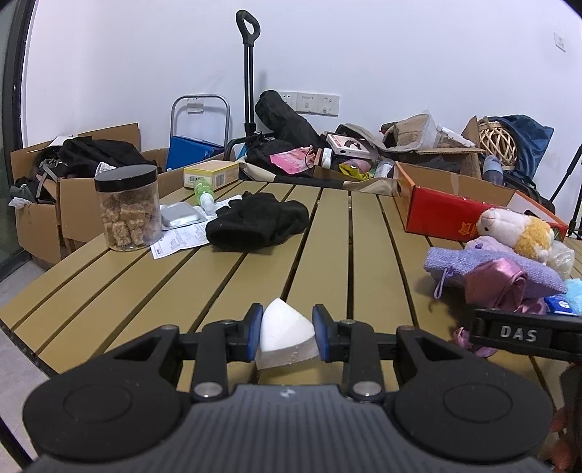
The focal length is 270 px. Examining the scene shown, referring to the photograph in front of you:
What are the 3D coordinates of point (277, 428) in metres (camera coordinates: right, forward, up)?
(-0.002, 0.047, -0.038)

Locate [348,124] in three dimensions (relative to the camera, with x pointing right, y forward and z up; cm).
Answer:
(18.8, 79.1, 37.6)

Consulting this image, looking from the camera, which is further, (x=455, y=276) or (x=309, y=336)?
(x=455, y=276)

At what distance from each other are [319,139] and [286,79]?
414mm

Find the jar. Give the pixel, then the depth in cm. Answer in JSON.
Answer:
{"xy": [127, 209], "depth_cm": 28.1}

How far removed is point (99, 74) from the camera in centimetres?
104.8

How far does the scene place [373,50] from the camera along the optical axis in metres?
0.85

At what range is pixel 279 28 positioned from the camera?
87.7 centimetres

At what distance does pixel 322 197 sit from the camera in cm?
51.7

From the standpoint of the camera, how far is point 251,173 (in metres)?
0.70

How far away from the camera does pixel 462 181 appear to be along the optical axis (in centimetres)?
51.8

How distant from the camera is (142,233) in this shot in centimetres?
30.2

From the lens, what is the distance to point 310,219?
41.4cm

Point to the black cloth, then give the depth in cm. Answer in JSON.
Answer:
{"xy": [256, 226], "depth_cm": 29.1}

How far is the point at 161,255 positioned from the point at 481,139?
1.12 meters

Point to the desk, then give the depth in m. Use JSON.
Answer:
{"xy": [254, 277], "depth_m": 0.267}

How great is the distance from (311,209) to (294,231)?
109mm

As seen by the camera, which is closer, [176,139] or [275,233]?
[275,233]

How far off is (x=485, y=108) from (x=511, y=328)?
3.890ft

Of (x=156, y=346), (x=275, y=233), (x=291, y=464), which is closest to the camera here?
(x=291, y=464)
